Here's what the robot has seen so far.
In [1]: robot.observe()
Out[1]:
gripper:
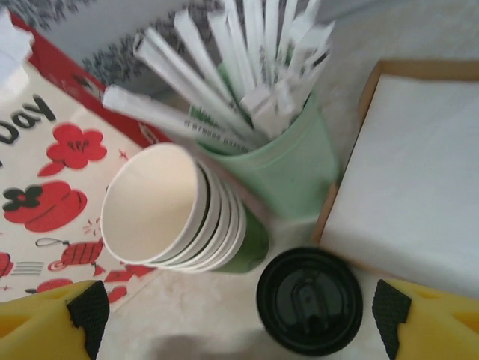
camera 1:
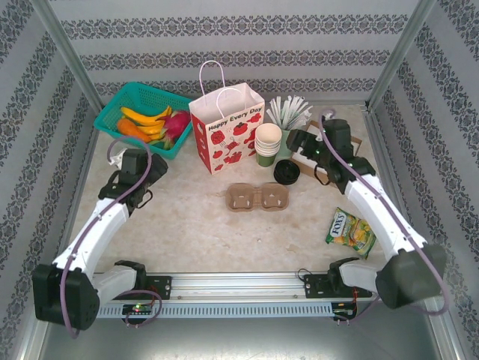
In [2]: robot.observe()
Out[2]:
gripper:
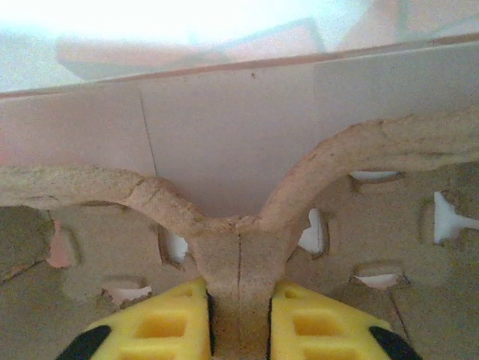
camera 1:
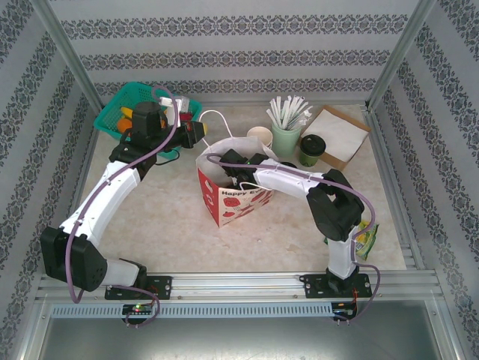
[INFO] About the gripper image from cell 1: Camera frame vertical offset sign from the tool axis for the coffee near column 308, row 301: Down.
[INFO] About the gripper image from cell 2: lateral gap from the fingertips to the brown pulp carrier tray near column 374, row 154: Right: 3.2 cm.
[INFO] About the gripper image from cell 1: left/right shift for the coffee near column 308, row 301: Right: 6.6 cm.
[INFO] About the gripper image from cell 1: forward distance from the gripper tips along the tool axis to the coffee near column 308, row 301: 13.3 cm.
